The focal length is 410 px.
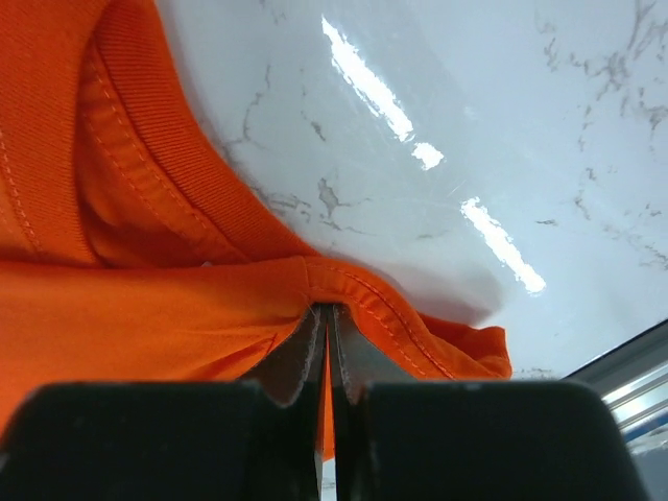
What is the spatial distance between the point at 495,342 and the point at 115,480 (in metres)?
0.16

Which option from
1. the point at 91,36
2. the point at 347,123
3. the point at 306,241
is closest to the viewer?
the point at 91,36

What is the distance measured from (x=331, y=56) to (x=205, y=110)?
0.04 m

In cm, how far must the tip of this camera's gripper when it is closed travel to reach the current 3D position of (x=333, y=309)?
1.7

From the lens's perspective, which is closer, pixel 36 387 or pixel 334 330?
pixel 334 330

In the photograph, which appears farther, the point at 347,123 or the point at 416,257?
the point at 416,257

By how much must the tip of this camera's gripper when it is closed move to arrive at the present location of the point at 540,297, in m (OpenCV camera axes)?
(0.091, -0.001, 0.024)

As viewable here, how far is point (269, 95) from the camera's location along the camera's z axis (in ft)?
0.36

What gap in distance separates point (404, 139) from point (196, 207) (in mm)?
65

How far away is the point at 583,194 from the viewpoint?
0.14 m

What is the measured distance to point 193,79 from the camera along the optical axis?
104 mm

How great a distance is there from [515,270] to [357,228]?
70 millimetres

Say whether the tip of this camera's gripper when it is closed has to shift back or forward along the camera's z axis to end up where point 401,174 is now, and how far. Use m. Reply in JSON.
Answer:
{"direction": "back", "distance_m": 0.020}

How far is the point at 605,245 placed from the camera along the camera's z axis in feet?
0.53

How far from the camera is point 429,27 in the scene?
0.345ft

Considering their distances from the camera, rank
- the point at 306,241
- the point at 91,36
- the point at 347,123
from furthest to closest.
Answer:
the point at 306,241 > the point at 347,123 > the point at 91,36

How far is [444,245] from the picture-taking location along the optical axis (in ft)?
0.49

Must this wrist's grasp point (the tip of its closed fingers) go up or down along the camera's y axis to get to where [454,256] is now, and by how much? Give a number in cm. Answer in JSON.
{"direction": "up", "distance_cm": 1.9}

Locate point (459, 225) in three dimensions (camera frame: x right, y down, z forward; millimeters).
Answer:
(45, -9, 144)

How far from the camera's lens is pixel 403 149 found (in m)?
0.12

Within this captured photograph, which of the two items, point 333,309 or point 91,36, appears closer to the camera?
point 91,36

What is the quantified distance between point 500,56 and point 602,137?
4.9 cm

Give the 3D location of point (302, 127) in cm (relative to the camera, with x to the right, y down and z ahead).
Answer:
(-0.8, -3.5, 11.5)

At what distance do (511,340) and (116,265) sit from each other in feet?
0.55

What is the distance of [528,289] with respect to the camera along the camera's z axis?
0.555 feet

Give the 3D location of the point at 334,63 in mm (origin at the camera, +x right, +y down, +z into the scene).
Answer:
(1, -49, 107)

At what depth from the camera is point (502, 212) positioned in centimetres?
14.4
